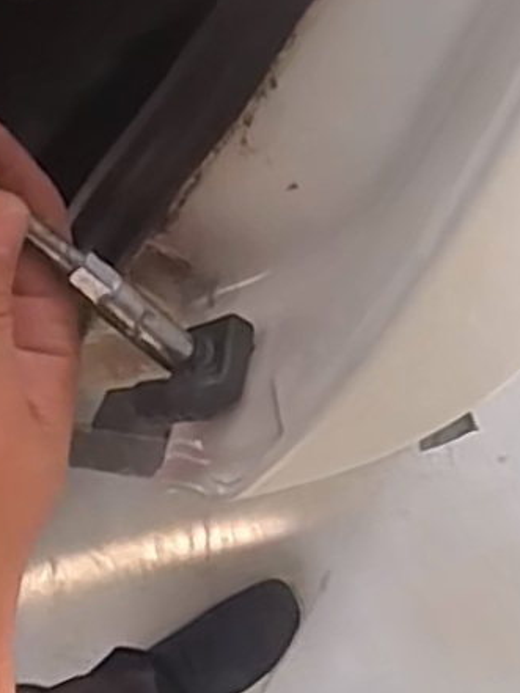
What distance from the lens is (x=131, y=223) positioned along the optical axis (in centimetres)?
31.0

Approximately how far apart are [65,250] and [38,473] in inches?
2.49

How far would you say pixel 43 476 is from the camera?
25.9cm

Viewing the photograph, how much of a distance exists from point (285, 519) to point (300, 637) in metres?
0.154

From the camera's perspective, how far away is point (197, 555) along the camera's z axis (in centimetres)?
134.9

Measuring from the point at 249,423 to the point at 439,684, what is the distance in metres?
1.190

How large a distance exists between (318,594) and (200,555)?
16.9cm

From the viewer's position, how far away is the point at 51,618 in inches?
52.32

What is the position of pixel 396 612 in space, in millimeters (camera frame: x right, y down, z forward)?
(195, 371, 1407)

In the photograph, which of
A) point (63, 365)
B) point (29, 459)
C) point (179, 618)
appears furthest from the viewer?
point (179, 618)

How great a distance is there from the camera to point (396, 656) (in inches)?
54.65

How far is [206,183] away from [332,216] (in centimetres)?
4.5

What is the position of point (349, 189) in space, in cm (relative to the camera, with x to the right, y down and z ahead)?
(3.0, -5.2, 30.4)

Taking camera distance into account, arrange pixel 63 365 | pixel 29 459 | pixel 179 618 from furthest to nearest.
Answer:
pixel 179 618 > pixel 63 365 > pixel 29 459

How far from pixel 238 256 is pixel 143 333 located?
2.27 inches

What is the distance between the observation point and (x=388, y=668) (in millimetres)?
1356

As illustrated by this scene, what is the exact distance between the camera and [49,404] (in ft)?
0.892

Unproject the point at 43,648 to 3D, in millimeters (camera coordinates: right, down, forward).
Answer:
(-284, 388, 1304)

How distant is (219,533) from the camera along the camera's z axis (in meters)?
1.347

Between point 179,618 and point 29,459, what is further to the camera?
point 179,618

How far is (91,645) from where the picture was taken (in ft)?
4.266

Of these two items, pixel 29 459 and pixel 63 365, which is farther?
pixel 63 365

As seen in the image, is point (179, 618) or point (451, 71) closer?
point (451, 71)
